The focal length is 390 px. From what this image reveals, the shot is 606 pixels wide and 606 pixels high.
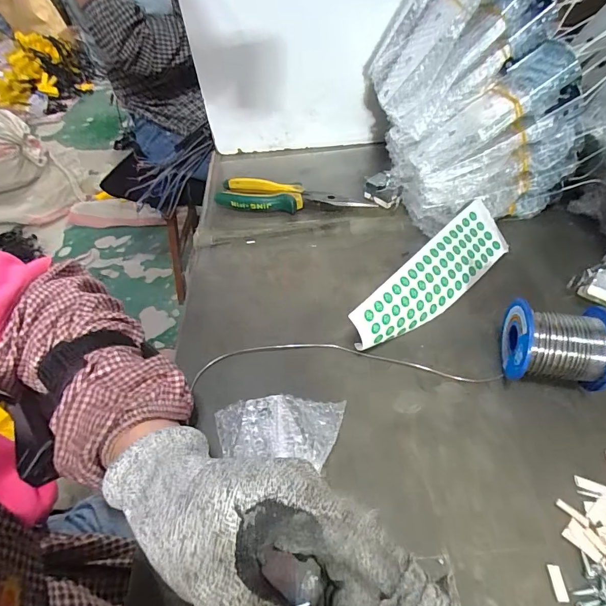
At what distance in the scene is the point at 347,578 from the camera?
16.3 centimetres

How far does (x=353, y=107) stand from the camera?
0.545 m

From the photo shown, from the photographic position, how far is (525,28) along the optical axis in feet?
1.203

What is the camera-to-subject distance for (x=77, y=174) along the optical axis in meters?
2.069

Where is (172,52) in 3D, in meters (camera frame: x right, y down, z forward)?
(-0.281, -0.543, 0.839)

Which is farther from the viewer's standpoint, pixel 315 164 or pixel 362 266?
pixel 315 164

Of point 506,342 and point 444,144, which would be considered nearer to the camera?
point 506,342

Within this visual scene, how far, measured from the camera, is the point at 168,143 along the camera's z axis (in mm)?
1012

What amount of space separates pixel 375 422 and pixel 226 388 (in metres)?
0.126

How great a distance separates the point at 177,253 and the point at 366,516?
1.210 metres

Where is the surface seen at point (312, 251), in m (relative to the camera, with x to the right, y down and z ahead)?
(0.012, -0.058, 0.440)

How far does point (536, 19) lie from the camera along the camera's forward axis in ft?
1.184

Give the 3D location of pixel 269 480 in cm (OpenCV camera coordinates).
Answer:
(-1.4, 7.6, 17.2)

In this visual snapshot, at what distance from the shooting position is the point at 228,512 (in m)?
0.173

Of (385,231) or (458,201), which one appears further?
(385,231)

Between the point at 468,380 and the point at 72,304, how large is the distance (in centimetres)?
31.9

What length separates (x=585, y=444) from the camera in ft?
0.931

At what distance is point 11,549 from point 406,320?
0.332m

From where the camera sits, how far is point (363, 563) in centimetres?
14.9

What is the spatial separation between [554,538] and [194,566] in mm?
223

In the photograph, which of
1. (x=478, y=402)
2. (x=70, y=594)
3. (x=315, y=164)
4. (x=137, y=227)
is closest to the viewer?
(x=478, y=402)

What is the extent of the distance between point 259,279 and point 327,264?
7.6 cm

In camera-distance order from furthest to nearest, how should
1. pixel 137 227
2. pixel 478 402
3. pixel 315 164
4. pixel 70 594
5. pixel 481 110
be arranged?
pixel 137 227 → pixel 315 164 → pixel 481 110 → pixel 70 594 → pixel 478 402
